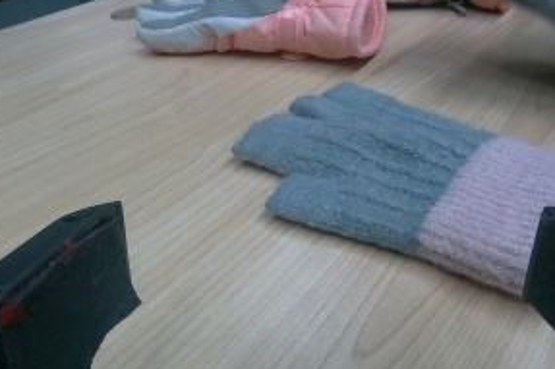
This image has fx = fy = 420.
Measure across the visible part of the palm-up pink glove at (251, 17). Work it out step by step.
True size ≈ 19.9 cm
Opposite edges: (138, 17), (385, 17)
Size in the image = 385 − 138 = 247 px
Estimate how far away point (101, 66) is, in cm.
33.1
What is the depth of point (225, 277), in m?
0.162
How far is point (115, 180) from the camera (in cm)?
21.4
